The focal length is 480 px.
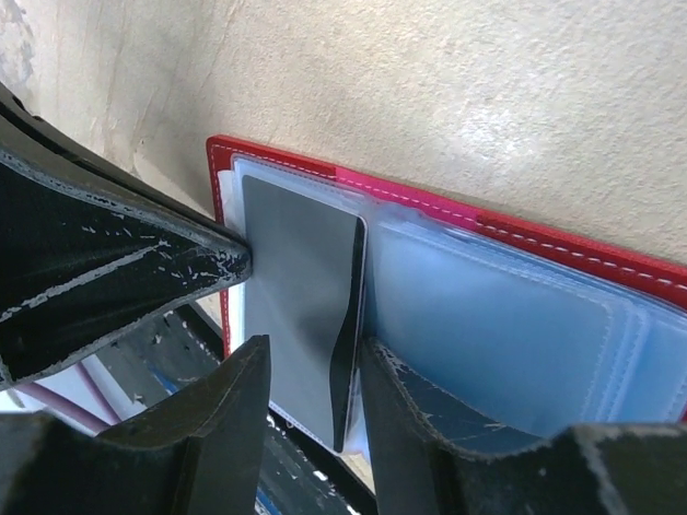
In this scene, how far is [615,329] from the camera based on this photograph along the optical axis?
3.87 inches

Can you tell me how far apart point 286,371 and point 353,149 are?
89 millimetres

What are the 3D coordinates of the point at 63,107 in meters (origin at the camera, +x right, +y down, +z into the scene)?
(-0.144, -0.077, 0.237)

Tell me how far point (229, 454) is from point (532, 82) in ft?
0.29

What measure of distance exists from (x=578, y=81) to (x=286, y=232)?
0.09m

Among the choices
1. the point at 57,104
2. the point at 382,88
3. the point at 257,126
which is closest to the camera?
the point at 382,88

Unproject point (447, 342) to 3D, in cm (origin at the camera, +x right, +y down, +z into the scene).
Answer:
(2.8, 2.3, 12.7)

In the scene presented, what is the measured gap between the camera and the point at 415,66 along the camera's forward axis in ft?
0.36

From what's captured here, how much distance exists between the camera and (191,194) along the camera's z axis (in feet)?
0.62

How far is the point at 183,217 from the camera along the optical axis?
0.14 metres

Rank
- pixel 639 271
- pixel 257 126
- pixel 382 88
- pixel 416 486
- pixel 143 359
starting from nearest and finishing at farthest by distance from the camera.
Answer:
1. pixel 416 486
2. pixel 639 271
3. pixel 382 88
4. pixel 257 126
5. pixel 143 359

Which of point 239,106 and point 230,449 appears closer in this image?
point 230,449

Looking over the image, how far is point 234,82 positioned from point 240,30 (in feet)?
0.05

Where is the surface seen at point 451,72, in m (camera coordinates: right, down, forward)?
(0.023, -0.040, 0.104)

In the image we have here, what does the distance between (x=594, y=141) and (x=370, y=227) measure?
0.06m

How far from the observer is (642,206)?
3.56 inches

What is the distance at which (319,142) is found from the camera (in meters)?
0.14

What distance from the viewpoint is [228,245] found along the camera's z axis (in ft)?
0.51

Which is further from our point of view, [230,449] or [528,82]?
[528,82]

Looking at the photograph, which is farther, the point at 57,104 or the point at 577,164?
the point at 57,104

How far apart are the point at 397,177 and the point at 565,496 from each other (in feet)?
0.32

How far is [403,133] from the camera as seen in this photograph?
0.12 m

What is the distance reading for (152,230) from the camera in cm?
13.9
